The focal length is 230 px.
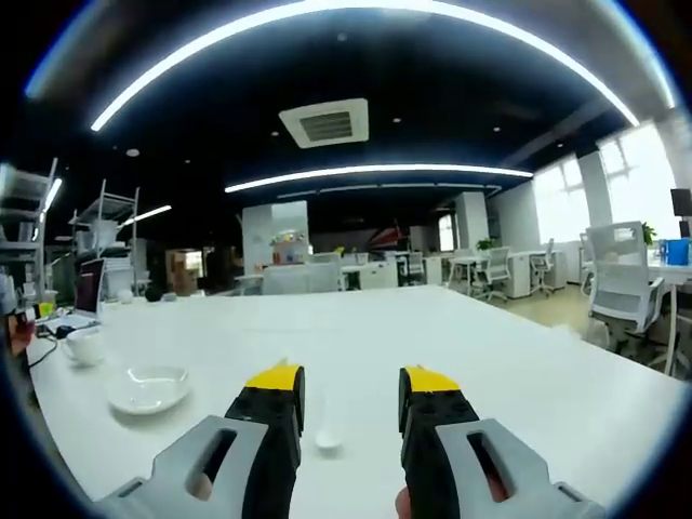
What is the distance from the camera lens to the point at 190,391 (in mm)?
226

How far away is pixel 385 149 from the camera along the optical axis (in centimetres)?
328.4

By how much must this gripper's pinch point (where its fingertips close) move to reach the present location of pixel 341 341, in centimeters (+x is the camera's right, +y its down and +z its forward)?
(-3.3, 11.0, 32.7)

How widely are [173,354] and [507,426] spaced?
1.849ft

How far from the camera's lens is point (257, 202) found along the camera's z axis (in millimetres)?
5141

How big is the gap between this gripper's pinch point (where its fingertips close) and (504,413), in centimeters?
18.1

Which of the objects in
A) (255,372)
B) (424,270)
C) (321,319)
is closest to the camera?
(255,372)

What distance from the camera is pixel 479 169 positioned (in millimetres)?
3825

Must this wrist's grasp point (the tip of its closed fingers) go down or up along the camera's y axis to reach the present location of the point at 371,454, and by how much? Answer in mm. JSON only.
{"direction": "down", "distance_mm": 113}

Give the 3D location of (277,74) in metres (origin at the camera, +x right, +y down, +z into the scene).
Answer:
(-0.685, -1.732, 1.496)

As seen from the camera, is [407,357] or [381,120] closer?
[407,357]

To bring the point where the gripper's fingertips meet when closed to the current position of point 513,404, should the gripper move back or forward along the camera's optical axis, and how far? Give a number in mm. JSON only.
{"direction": "forward", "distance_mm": 37}

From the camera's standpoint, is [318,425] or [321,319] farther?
[321,319]

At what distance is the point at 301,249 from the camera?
417.2 centimetres

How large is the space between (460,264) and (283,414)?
4553mm

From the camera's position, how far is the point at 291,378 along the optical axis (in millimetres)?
93

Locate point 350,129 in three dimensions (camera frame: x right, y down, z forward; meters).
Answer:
(-0.008, -1.587, 2.415)

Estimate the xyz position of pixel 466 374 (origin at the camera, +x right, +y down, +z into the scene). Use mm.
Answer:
(158, 156, 258)

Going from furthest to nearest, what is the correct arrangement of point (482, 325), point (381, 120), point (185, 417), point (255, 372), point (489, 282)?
point (489, 282) > point (381, 120) > point (482, 325) > point (255, 372) > point (185, 417)

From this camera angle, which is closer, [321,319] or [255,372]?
[255,372]

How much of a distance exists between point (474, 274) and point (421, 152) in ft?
7.446

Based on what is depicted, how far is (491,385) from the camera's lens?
215 mm

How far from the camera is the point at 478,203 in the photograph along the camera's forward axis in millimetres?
5036

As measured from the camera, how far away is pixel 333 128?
2.360m

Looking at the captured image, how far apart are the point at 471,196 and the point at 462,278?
2350 mm

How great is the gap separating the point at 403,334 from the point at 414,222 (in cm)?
494.5

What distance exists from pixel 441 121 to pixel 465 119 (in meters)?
0.339
